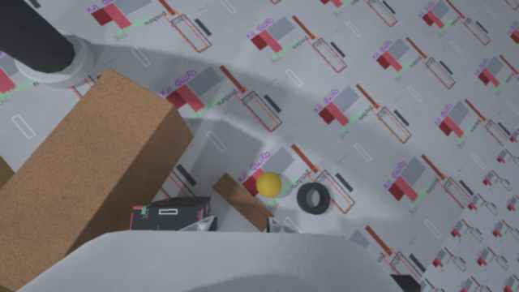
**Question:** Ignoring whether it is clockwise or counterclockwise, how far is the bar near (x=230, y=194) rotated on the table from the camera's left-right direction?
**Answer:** 41°

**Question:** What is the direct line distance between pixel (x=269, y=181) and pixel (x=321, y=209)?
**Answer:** 10.1 centimetres

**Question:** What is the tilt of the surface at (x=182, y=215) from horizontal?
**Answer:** 0°

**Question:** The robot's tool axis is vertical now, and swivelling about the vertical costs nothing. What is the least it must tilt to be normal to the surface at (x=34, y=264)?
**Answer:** 0°

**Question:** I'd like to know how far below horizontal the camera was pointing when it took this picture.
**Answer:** 75°

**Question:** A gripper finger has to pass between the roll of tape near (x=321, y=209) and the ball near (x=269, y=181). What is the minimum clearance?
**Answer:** 3.5 centimetres

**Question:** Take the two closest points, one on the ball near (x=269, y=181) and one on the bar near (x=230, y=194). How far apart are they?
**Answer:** 1.2 centimetres

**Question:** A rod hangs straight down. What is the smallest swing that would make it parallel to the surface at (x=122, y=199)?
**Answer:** 0°

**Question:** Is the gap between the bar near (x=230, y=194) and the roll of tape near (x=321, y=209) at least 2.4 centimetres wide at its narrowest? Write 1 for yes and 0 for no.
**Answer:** 1

